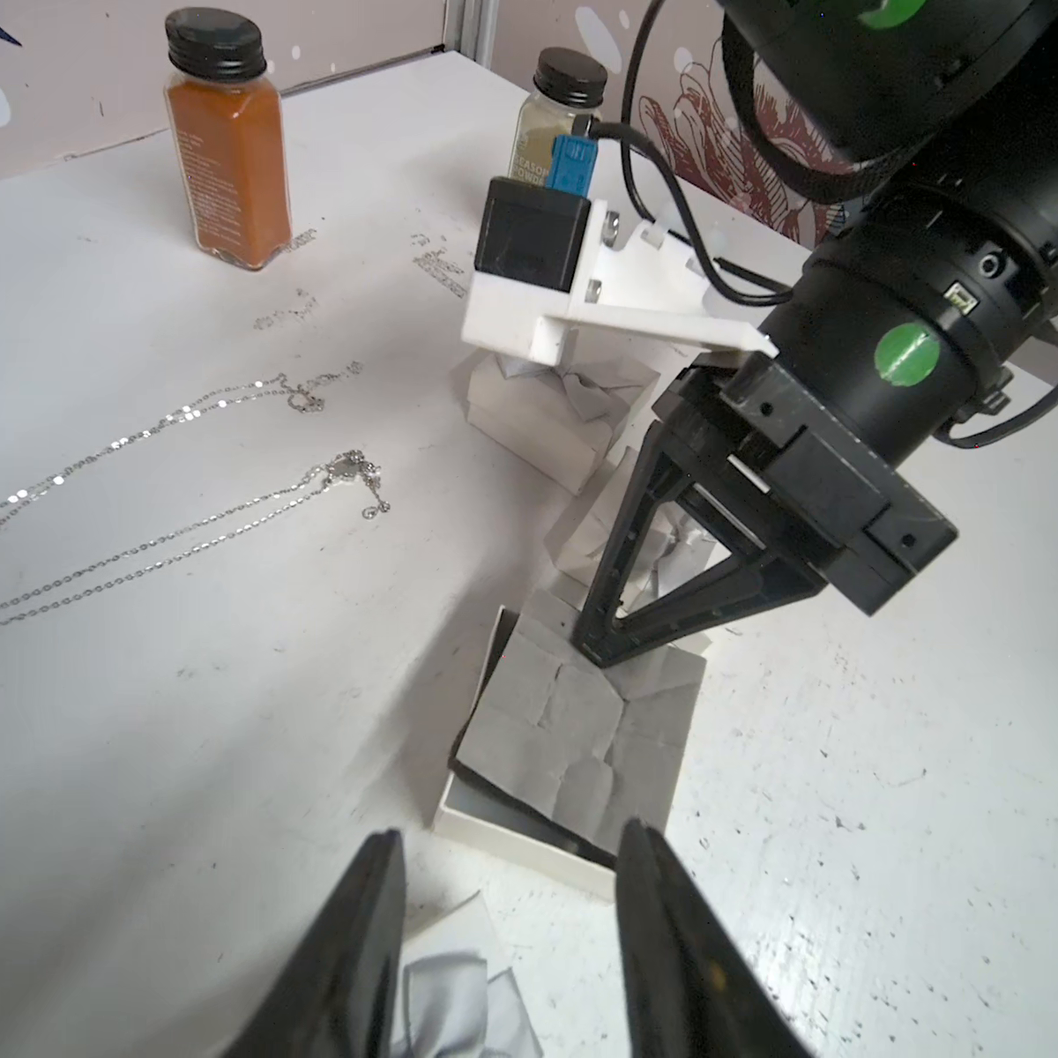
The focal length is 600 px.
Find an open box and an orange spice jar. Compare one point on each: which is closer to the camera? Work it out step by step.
Open box: at (528, 830), depth ≈ 19.1 cm
Orange spice jar: at (228, 156), depth ≈ 29.9 cm
Compare the depths: 19.1 < 29.9
Answer: open box
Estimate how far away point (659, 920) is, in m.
0.073
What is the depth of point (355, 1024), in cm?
6.8
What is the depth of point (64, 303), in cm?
30.7
